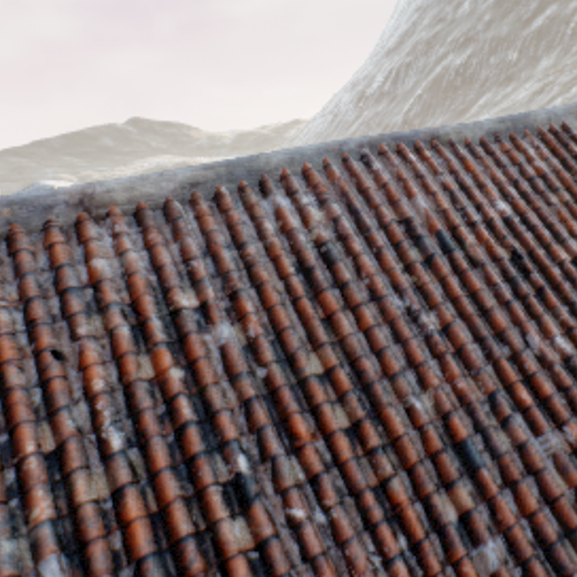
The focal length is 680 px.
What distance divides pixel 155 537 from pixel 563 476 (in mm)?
2580

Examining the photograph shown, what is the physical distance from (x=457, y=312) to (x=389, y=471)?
4.70 ft

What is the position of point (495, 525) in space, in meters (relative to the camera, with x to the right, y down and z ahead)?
(1.33, 1.45, 4.43)

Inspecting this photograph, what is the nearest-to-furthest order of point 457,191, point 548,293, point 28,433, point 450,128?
point 28,433, point 548,293, point 457,191, point 450,128

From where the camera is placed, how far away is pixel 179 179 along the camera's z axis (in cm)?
553

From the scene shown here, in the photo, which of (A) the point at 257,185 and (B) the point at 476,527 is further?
(A) the point at 257,185

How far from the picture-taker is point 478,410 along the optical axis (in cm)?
483

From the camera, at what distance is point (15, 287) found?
193 inches

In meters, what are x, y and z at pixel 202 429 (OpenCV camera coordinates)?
(-0.46, 0.81, 4.54)

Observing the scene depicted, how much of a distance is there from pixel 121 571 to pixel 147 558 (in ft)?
0.43

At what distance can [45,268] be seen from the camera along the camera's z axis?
5.01m

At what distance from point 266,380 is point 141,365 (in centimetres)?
78

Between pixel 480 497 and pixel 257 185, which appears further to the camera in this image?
pixel 257 185

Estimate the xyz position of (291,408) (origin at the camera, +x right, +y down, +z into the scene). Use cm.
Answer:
(7, 73, 464)

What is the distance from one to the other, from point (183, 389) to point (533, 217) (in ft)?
11.5

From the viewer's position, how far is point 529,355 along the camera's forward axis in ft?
17.2

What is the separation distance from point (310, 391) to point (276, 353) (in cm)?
37

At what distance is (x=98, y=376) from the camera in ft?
15.1

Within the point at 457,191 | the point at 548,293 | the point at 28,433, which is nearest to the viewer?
the point at 28,433

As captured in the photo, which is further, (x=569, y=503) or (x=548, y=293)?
(x=548, y=293)

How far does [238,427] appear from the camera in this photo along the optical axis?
4577 millimetres

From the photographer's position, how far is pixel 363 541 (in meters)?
4.27

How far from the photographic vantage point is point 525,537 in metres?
4.37
